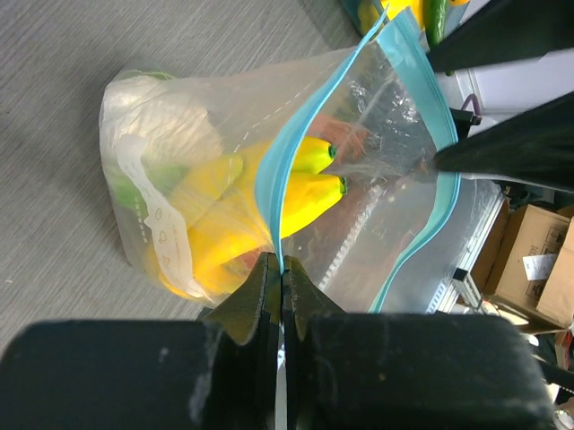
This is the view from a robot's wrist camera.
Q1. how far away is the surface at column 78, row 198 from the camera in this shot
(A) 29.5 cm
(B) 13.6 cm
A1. (A) 29.5 cm

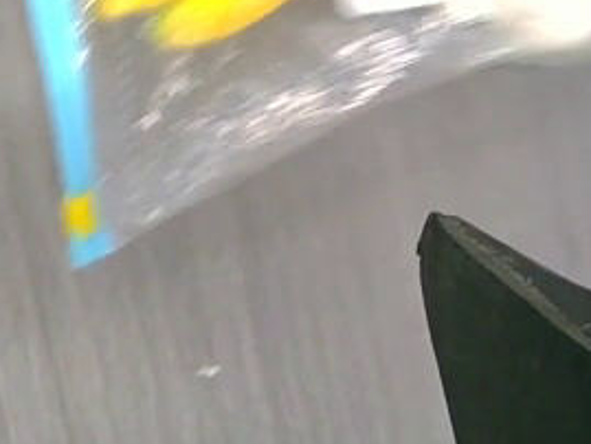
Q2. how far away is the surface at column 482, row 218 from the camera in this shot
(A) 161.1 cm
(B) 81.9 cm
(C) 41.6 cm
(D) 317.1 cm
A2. (C) 41.6 cm

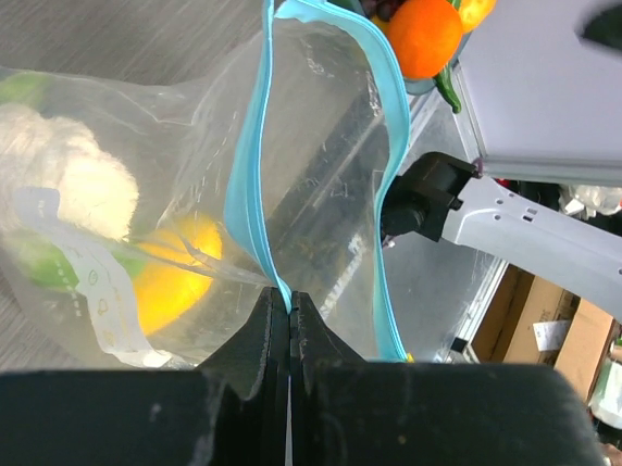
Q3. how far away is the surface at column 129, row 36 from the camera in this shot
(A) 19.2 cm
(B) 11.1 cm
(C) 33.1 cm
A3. (C) 33.1 cm

